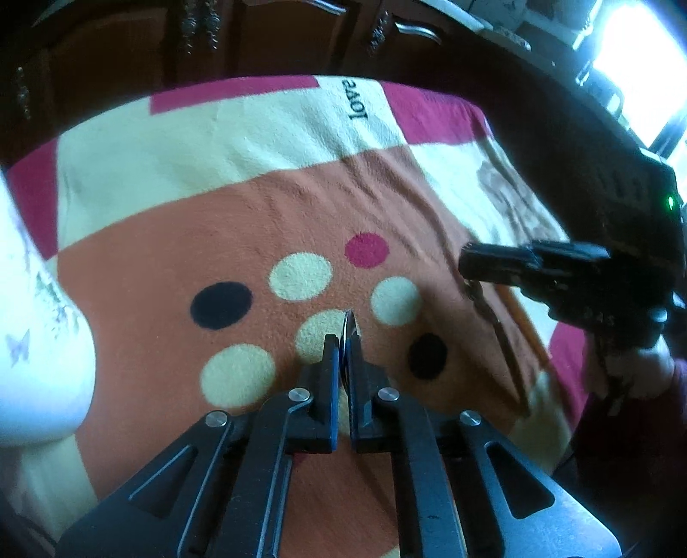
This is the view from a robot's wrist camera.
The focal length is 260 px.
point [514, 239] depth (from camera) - 0.247 m
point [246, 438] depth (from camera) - 0.064 m
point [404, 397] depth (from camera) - 0.077 m
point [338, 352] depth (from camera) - 0.111 m
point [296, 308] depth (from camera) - 0.148 m
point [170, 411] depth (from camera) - 0.101 m
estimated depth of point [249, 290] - 0.145 m
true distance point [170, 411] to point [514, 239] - 0.335 m
